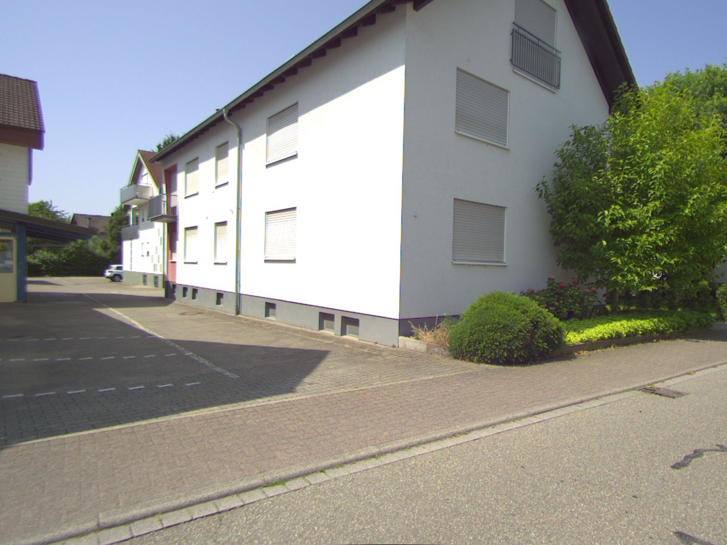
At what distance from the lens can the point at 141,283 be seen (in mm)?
38844

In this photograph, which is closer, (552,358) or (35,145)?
(552,358)

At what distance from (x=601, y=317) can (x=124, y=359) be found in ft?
31.8

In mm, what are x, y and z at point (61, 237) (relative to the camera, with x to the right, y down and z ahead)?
(-14735, -1628, 22981)

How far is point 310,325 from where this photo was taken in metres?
11.5

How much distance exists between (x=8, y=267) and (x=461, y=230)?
17.4 meters

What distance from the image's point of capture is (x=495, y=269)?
10701 millimetres

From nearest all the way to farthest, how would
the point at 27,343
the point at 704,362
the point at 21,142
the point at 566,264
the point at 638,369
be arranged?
the point at 638,369
the point at 704,362
the point at 27,343
the point at 566,264
the point at 21,142

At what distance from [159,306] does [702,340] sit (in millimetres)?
18091

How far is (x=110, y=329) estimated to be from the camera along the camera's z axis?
1186cm

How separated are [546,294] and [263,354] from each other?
22.2ft

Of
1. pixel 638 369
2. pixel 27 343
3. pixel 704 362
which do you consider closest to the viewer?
pixel 638 369

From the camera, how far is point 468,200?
33.0ft

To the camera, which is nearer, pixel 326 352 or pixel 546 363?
pixel 546 363

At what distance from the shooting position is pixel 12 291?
17.8m

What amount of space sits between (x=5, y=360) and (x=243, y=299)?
7449 mm

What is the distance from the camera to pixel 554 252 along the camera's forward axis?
11.0 m

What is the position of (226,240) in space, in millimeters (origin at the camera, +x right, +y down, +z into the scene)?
(-4756, -1062, 16018)

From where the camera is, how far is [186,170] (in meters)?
20.1

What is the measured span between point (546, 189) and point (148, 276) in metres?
33.8

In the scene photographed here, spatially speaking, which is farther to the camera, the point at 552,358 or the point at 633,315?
the point at 633,315

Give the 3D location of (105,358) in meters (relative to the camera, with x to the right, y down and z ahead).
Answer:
(-4.41, 1.42, 7.98)

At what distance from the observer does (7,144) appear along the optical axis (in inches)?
692
